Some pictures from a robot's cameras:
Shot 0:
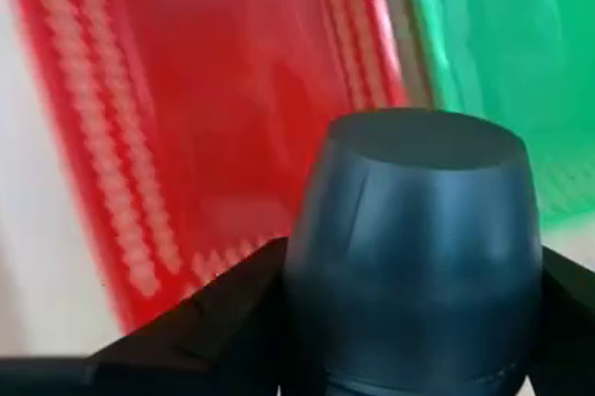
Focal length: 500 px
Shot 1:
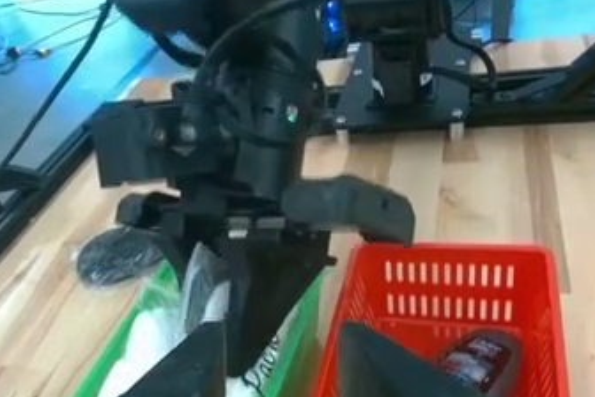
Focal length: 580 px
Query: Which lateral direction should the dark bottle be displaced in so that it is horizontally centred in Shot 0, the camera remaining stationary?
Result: left
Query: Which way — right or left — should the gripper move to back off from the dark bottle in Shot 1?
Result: left
